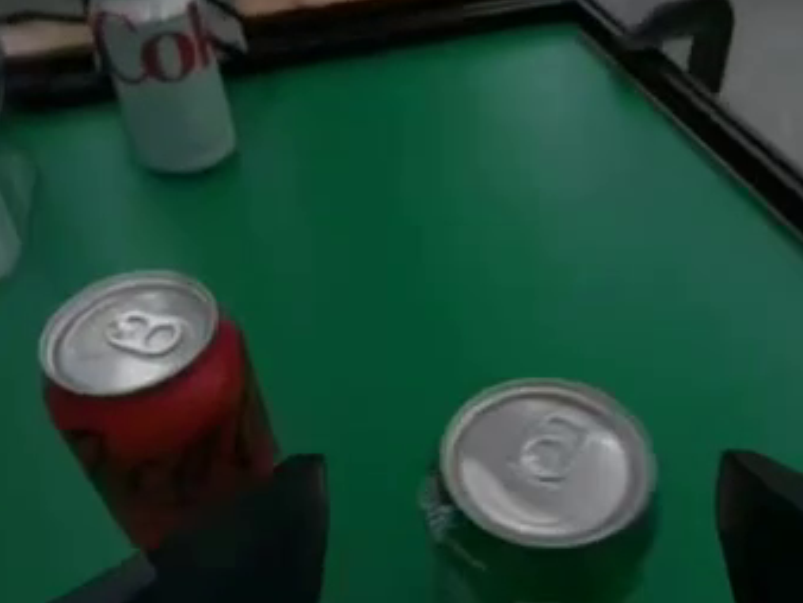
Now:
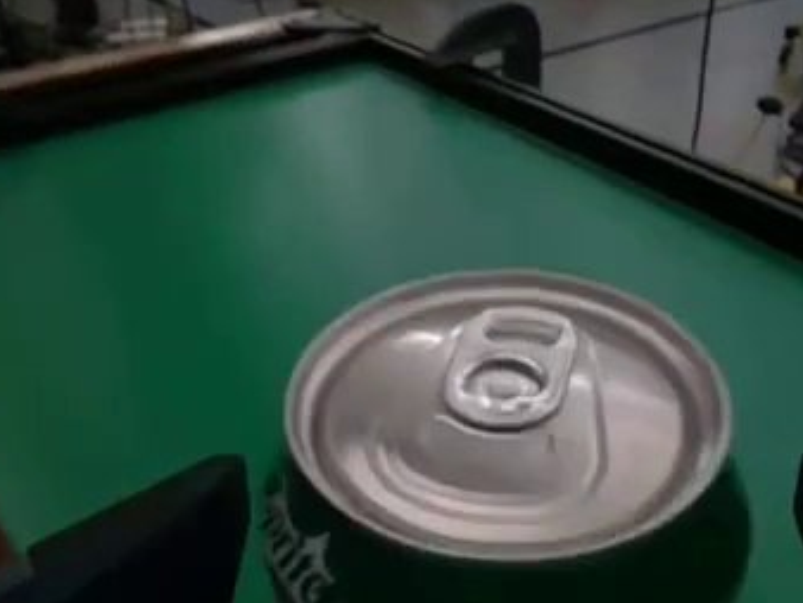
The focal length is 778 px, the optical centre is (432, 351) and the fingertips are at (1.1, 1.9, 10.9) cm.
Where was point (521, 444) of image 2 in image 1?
[545, 487]
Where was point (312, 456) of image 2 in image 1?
[449, 467]
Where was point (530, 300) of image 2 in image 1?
[576, 406]
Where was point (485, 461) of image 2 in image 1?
[527, 491]
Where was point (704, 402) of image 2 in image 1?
[639, 482]
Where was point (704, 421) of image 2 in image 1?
[636, 484]
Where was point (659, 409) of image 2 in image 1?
[617, 475]
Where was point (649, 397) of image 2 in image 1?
[615, 468]
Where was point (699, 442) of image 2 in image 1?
[633, 494]
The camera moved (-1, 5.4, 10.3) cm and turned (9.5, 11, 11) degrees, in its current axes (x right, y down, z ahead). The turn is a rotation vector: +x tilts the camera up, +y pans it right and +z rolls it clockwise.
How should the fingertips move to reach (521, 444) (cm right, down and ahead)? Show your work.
Same point in image 1: (545, 487)
Lens distortion: small
Corrected for the turn = (545, 487) rotated by (-9.5, -11, -11) degrees = (434, 611)
Parallax in y = 611 − 444 = 167 px
Pixels from centre = 611 − 351 = 260 px
Depth = (focal length × move down − pixels from centre × move ahead) / parallax = (778 × 5.4 − 260 × 10.3) / 167 = (4201.2 − 2678) / 167 = 1523.2 / 167 = 9.1 cm
Right of the camera = (x − centre x) × depth / focal length = (521 − 432) × 9.1 / 778 = 1.0 cm
Down from the camera = (y − centre y) × depth / focal length = (444 − 351) × 9.1 / 778 = 1.1 cm
Offset = (right, down, depth) − fingertips = (1.0, 1.1, 9.1) − (1.1, 1.9, 10.9) = (-0.1, -0.8, -1.8) cm
Between the fingers? maybe
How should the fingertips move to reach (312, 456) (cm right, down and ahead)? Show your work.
Same point in image 1: (449, 467)
Lens distortion: small
Corrected for the turn = (449, 467) rotated by (-9.5, -11, -11) degrees = (333, 614)
Parallax in y = 614 − 456 = 158 px
Pixels from centre = 614 − 351 = 263 px
Depth = (focal length × move down − pixels from centre × move ahead) / parallax = (778 × 5.4 − 263 × 10.3) / 158 = (4201.2 − 2708.9) / 158 = 1492.3 / 158 = 9.4 cm
Right of the camera = (x − centre x) × depth / focal length = (312 − 432) × 9.4 / 778 = -1.4 cm
Down from the camera = (y − centre y) × depth / focal length = (456 − 351) × 9.4 / 778 = 1.3 cm
Offset = (right, down, depth) − fingertips = (-1.4, 1.3, 9.4) − (1.1, 1.9, 10.9) = (-2.5, -0.6, -1.5) cm
Between the fingers? maybe
